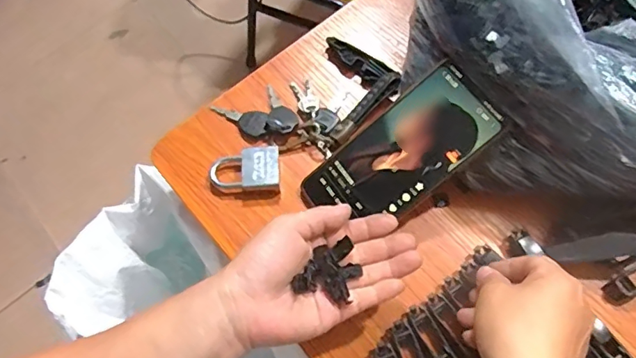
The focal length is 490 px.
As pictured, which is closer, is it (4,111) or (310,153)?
(310,153)

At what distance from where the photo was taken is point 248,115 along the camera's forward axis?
0.457 meters

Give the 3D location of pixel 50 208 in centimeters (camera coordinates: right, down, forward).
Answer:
(-65.5, 7.2, 121.0)

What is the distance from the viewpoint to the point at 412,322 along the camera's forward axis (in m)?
0.377

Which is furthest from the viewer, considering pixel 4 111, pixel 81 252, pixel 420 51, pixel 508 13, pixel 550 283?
pixel 4 111

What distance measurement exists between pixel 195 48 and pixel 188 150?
2.844 ft

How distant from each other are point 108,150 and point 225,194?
90.7 centimetres

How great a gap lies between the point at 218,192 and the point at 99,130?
912mm

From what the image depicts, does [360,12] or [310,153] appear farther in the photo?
[360,12]

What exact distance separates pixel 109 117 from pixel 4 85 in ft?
0.919

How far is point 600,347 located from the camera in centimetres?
36.1

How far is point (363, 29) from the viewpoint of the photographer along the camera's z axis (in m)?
0.502

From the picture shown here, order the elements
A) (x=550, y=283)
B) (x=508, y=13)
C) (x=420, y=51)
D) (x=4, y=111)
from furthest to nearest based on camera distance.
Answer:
(x=4, y=111) → (x=420, y=51) → (x=508, y=13) → (x=550, y=283)

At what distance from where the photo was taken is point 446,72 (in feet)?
1.312

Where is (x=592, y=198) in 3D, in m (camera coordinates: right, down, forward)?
(0.222, 0.016, 0.400)

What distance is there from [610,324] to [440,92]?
22.2 cm

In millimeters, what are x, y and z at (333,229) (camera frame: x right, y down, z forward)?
(11, 36, 356)

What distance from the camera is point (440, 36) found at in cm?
40.5

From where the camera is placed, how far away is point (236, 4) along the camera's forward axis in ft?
4.606

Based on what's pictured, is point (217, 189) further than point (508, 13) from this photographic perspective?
Yes

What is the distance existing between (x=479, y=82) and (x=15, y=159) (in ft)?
3.798

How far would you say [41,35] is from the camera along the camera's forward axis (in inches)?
51.77

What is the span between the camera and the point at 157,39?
4.092ft
